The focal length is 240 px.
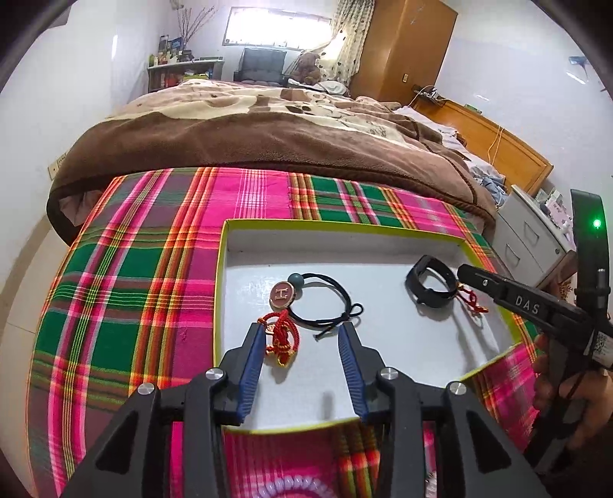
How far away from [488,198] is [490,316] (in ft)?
3.060

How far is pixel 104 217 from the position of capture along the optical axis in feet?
0.614

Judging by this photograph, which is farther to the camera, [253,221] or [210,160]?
[210,160]

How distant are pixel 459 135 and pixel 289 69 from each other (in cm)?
184.2

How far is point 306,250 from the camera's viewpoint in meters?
0.213

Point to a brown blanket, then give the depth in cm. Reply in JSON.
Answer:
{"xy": [268, 134], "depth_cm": 57.1}

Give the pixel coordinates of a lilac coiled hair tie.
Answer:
(284,490)

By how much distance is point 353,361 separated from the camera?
0.293 feet

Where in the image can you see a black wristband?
[429,287]

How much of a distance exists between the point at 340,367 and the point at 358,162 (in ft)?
1.972

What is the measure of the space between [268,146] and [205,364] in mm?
568

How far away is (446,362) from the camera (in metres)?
0.167

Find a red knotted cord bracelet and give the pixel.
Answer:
[282, 337]

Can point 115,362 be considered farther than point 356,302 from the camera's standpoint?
No

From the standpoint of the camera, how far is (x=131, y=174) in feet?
0.821

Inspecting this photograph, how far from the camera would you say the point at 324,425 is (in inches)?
3.79

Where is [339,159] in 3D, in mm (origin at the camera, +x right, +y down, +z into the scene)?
(98, -300, 599)

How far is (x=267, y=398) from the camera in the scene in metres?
0.129

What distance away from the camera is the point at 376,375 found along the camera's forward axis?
78 millimetres

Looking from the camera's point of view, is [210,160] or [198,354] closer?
[198,354]

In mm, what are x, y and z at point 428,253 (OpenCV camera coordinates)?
(148, -18, 250)
